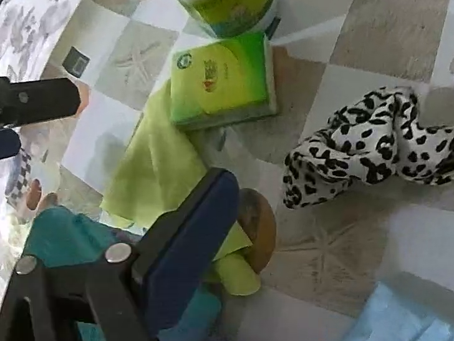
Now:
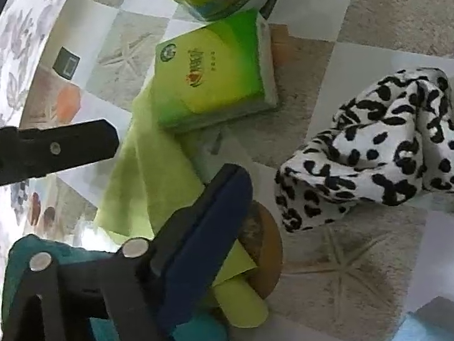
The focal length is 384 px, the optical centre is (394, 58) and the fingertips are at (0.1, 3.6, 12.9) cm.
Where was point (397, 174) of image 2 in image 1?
[379, 158]
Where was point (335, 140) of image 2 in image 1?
[332, 134]
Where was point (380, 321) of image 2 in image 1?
[355, 291]
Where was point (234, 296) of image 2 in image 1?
[232, 269]
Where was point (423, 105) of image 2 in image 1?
[398, 113]
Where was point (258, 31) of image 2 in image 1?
[265, 50]
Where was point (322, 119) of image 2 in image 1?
[317, 123]
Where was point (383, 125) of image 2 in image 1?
[368, 124]
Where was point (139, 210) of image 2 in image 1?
[145, 199]
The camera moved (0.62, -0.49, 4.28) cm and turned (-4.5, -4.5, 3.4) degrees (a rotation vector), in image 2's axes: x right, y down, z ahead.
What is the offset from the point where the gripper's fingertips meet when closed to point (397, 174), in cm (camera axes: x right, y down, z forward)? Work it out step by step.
In image 1: (379, 158)
Lens distortion: small
Corrected for the turn = (379, 158) rotated by (4.5, 4.5, -3.4) degrees = (414, 126)
Shift in y = 126 − 174 = -48 px
Pixels from centre = 126 − 58 = 68 px
Depth = (focal length × move down − pixels from centre × move ahead) ÷ shift = (384 × (-0.49) − 68 × 4.28) ÷ (-48) = (-188.16 − 291.04) ÷ (-48) = -479.2 ÷ (-48) = 10.0 cm
Right of the camera = (x − centre x) × depth ÷ focal length = (397 − 394) × 10.0 ÷ 384 = 0.1 cm
Down from the camera = (y − centre y) × depth ÷ focal length = (174 − 58) × 10.0 ÷ 384 = 3.0 cm
From the fingertips = (right, down, depth) − fingertips = (0.1, 3.0, 10.0) − (0.1, 3.6, 12.9) = (0.0, -0.6, -2.9) cm
Between the fingers? maybe
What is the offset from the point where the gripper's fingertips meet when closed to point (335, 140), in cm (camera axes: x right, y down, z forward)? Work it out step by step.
In image 1: (332, 134)
Lens distortion: small
Corrected for the turn = (332, 134) rotated by (4.5, 4.5, -3.4) degrees = (367, 105)
Shift in y = 105 − 140 = -35 px
Pixels from centre = 105 − 58 = 47 px
Depth = (focal length × move down − pixels from centre × move ahead) ÷ shift = (384 × (-0.49) − 47 × 4.28) ÷ (-35) = (-188.16 − 201.16) ÷ (-35) = -389.32 ÷ (-35) = 11.1 cm
Right of the camera = (x − centre x) × depth ÷ focal length = (335 − 394) × 11.1 ÷ 384 = -1.7 cm
Down from the camera = (y − centre y) × depth ÷ focal length = (140 − 58) × 11.1 ÷ 384 = 2.4 cm
From the fingertips = (right, down, depth) − fingertips = (-1.7, 2.4, 11.1) − (0.1, 3.6, 12.9) = (-1.8, -1.2, -1.8) cm
Between the fingers? maybe
